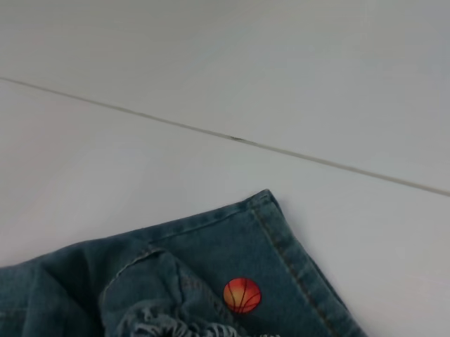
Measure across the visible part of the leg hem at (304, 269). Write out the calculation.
Actual span ≈ 2.0 cm
Opposite edges: (292, 277), (314, 263)
Apparent span = √((314 − 292)² + (277 − 263)²) = 26 px
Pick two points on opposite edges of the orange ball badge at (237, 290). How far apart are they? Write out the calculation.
Actual span ≈ 2.7 cm
Opposite edges: (228, 281), (255, 308)
Apparent span = √((255 − 228)² + (308 − 281)²) = 38 px
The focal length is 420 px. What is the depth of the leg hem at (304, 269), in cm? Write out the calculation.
Distance = focal length × actual span / apparent span = 420 × 2.0 / 26 = 32.3 cm
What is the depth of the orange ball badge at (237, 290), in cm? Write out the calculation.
Distance = focal length × actual span / apparent span = 420 × 2.7 / 38 = 29.8 cm
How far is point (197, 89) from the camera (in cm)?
49.5
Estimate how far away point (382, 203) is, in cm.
36.6
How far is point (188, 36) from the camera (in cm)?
57.8
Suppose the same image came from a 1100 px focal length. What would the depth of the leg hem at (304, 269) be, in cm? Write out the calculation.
Distance = focal length × actual span / apparent span = 1100 × 2.0 / 26 = 84.6 cm
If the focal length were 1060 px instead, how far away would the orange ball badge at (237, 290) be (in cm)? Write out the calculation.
Distance = focal length × actual span / apparent span = 1060 × 2.7 / 38 = 75.3 cm
